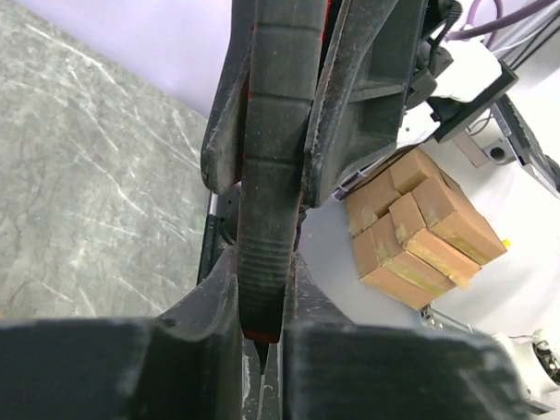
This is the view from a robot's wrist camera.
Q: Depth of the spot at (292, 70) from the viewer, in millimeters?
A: About 88 mm.
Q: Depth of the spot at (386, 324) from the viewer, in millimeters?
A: About 639 mm.
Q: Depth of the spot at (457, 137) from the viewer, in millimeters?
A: About 754 mm.
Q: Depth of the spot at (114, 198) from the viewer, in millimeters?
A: About 427 mm.
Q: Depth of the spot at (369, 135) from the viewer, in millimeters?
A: About 141 mm.
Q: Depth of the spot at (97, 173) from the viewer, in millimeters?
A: About 433 mm.
